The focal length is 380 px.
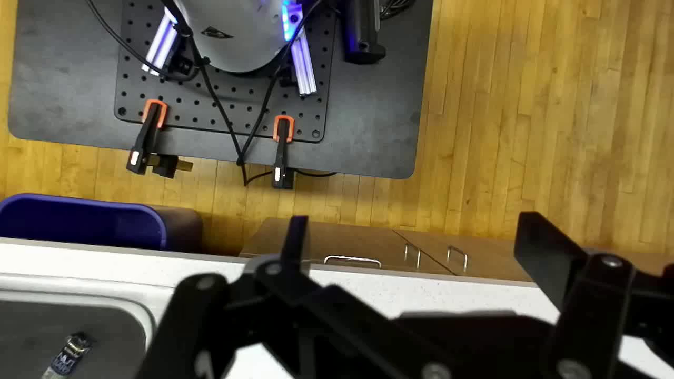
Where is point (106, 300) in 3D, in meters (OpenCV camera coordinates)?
(-0.334, 0.164, 0.549)

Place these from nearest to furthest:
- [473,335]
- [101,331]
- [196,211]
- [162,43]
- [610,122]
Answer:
[473,335] → [162,43] → [101,331] → [196,211] → [610,122]

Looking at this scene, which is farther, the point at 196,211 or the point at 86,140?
the point at 196,211

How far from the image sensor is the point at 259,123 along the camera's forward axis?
1.880ft

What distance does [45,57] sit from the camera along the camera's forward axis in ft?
1.808

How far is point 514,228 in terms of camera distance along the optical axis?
1.530m

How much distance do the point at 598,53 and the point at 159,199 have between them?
1783 millimetres

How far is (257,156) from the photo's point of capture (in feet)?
1.915

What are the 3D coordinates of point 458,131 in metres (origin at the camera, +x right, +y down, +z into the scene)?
(0.455, -0.206, 1.486)

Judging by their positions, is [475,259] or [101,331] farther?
[475,259]

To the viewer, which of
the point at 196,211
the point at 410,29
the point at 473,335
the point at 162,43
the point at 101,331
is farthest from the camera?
the point at 196,211

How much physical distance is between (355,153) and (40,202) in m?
0.812

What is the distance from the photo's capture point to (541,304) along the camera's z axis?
61.3 centimetres

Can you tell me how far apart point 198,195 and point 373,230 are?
64.7cm

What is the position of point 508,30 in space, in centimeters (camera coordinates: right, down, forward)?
(64.9, -59.7, 148.6)

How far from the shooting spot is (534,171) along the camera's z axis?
1.527m

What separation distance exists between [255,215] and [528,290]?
1.020 meters

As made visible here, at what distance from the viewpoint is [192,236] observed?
123.2cm

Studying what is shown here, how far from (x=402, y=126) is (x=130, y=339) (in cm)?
59.5

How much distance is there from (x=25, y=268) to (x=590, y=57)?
1850mm

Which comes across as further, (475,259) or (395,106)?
(475,259)

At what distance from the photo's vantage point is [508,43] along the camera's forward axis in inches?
58.60

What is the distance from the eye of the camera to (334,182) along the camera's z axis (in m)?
1.445
